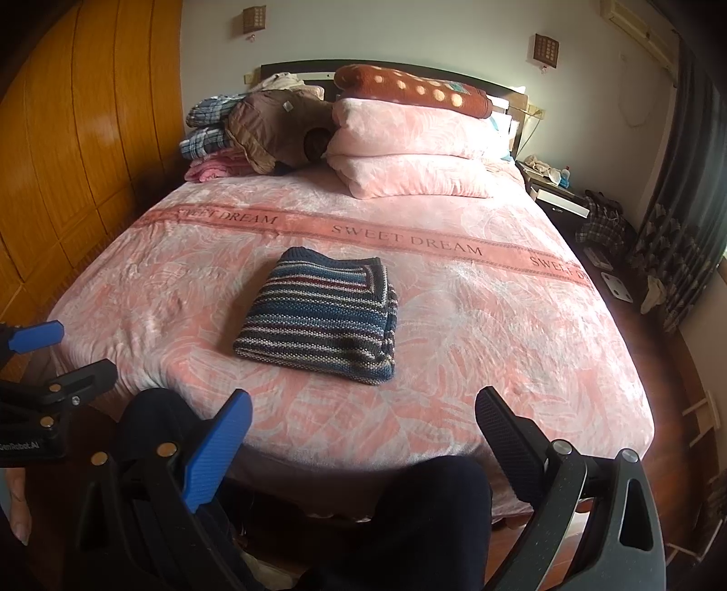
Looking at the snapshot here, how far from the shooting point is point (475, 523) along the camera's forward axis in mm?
236

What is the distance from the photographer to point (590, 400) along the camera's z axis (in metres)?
0.40

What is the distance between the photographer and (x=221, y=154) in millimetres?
972

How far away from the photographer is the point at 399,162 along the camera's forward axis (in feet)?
2.73

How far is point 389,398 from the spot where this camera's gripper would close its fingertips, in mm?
297

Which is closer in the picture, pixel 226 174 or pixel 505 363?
pixel 505 363

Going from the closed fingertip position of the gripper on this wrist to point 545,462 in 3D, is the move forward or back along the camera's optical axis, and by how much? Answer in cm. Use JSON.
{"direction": "back", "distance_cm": 6.2}

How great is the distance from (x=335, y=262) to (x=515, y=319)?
1.355 ft

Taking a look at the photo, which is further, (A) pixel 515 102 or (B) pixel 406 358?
(A) pixel 515 102

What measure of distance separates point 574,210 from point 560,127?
738mm

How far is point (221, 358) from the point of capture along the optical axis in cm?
42.3

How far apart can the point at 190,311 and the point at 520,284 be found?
772 mm

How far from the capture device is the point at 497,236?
795 millimetres

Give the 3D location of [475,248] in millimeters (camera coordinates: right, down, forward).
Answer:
(317, -171, 729)

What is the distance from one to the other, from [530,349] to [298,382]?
1.454 feet

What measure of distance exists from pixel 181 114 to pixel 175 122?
11.1 cm

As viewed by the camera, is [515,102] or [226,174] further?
[515,102]

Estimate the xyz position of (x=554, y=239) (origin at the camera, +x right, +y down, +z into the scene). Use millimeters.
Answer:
(734, -269, 867)

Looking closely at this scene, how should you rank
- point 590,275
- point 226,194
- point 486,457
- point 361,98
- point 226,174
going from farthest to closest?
point 590,275 → point 226,174 → point 226,194 → point 361,98 → point 486,457

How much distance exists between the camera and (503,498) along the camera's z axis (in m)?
0.34

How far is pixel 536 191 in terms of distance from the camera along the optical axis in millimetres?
1405

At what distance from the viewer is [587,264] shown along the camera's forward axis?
1609mm

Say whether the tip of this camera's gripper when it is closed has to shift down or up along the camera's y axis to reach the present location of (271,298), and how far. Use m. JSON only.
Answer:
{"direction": "up", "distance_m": 0.054}

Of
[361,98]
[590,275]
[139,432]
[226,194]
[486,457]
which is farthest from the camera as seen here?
[590,275]

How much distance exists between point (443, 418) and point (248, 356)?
0.32 metres

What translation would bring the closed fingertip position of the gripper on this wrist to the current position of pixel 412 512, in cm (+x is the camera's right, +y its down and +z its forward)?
(5.6, 20.0, 13.0)

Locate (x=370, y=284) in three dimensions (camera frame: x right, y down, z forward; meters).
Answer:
(0.012, -0.044, 0.498)
